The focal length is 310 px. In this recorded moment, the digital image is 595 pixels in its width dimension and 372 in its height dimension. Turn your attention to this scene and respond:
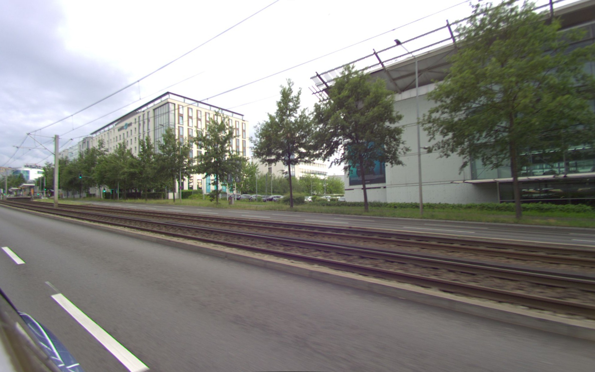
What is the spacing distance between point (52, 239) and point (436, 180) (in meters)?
35.4

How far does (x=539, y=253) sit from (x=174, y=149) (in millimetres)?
46310

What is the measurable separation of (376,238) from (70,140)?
3588 cm

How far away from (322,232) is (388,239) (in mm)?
2696

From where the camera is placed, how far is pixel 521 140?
16833mm

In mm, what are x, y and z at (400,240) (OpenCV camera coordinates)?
(3491, 1753, 9990)

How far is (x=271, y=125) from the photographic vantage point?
27.8 meters

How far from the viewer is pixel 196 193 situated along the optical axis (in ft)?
238

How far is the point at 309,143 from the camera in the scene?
86.4ft

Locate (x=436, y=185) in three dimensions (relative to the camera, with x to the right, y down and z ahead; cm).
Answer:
(1652, 2, 3559)

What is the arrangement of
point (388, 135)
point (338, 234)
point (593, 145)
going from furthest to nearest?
point (388, 135), point (593, 145), point (338, 234)

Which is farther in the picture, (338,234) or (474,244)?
(338,234)

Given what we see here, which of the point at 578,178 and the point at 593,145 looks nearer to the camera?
the point at 593,145

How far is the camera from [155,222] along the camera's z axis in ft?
51.1

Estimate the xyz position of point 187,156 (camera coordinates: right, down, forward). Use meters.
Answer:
(-16.11, -4.25, 47.24)

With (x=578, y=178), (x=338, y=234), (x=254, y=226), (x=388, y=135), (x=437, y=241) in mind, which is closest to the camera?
(x=437, y=241)

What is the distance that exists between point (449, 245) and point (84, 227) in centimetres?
1430

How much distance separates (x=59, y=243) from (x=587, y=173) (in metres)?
33.7

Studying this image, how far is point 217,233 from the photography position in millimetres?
11285

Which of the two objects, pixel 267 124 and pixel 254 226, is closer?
pixel 254 226

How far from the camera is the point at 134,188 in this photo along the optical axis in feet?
255

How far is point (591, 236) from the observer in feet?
39.4

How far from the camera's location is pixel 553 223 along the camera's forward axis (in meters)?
16.2
